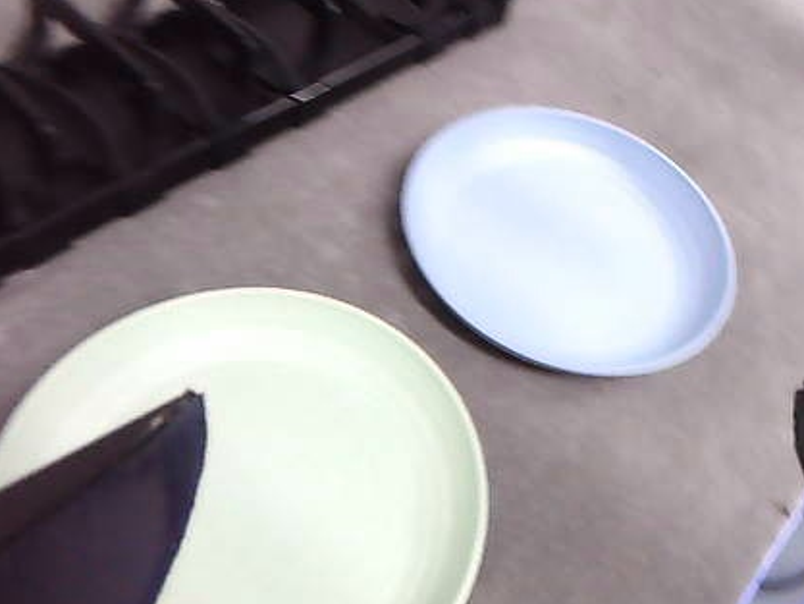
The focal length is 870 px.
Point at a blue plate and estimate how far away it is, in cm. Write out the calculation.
Pixel: (565, 240)
Endpoints: (409, 164), (724, 322)
Size in pixels = sqrt((724 - 409)**2 + (322 - 164)**2) = 352 px
Real size ~ 20.5 cm
Depth = focal length * real size / size in pixels = 870 * 20.5 / 352 = 50.7 cm
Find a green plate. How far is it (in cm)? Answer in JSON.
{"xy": [259, 491], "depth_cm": 38.6}
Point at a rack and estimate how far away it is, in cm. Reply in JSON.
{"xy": [189, 45], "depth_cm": 53.4}
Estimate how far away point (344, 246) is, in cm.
49.0
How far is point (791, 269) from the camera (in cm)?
56.7
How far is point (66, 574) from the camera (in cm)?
8.3
